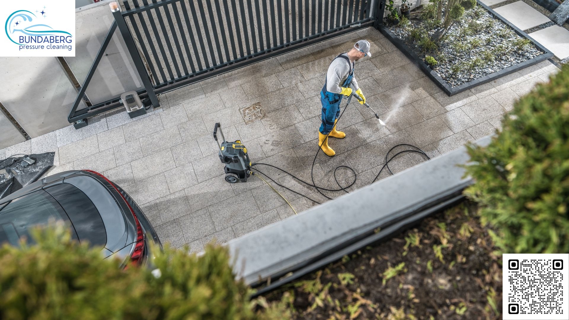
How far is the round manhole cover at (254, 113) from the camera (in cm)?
568.0
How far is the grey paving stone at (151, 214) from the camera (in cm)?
473.4
